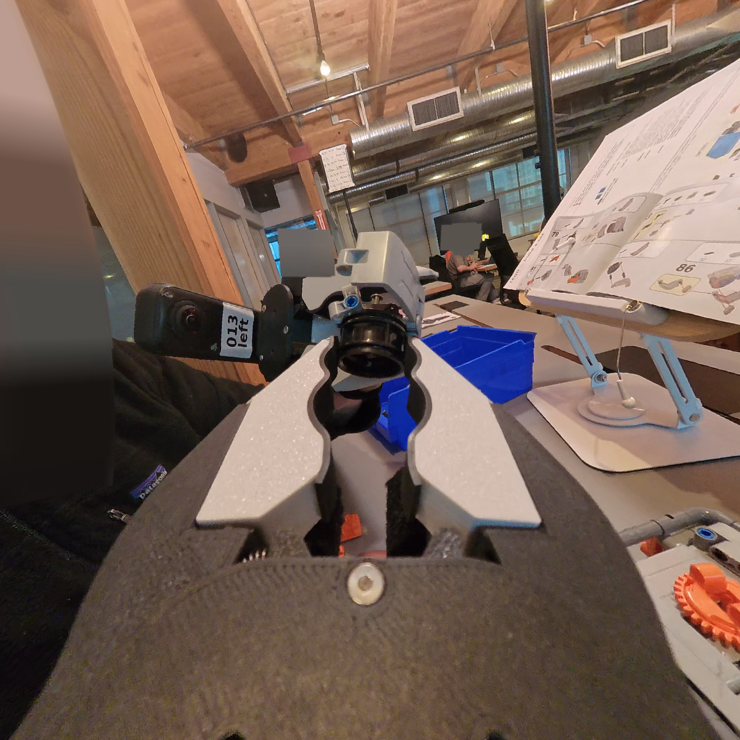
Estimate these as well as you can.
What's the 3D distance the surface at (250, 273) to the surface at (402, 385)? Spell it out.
sixteen feet
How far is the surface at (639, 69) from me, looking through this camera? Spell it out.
thirteen feet
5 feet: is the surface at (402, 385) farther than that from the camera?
no
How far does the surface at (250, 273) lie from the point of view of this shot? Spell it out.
sixteen feet
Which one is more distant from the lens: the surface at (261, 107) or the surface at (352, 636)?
the surface at (261, 107)
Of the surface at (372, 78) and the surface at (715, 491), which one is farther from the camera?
the surface at (372, 78)
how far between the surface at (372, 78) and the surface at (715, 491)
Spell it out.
seventeen feet
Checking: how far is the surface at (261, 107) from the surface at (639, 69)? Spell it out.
sixteen feet
